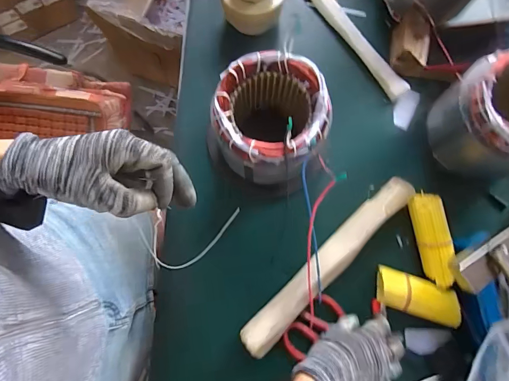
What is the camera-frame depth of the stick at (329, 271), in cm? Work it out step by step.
Opposite edges: (407, 182), (247, 349)
Physical span parallel to the image plane: about 35.0 cm
Apparent span = sqrt((407 - 247)^2 + (349 - 182)^2) = 231 px
Focal length: about 360 px
Distance = focal length * physical span / apparent span = 360 * 35.0 / 231 = 54.5 cm
